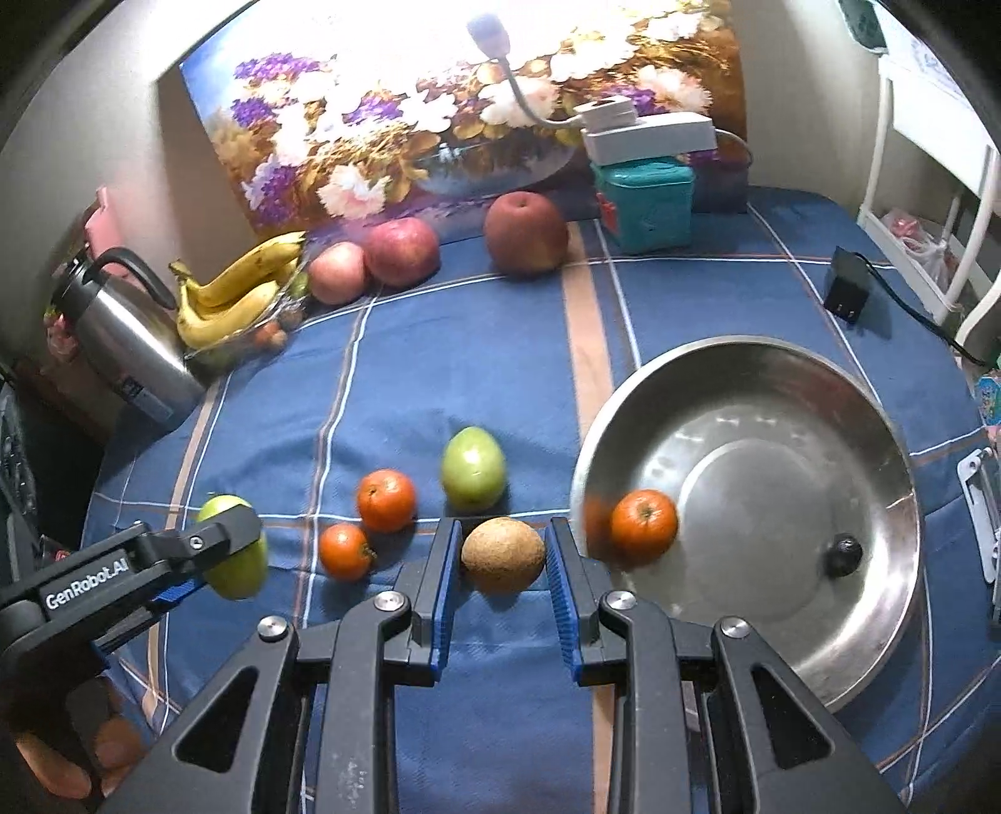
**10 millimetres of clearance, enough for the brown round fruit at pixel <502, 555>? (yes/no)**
No

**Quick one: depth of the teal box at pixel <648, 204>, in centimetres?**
Somewhere near 26.5 centimetres.

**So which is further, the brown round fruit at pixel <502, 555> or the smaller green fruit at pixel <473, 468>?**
The smaller green fruit is the farther one.

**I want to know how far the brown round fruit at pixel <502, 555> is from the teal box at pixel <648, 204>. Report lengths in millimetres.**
Around 305 millimetres.

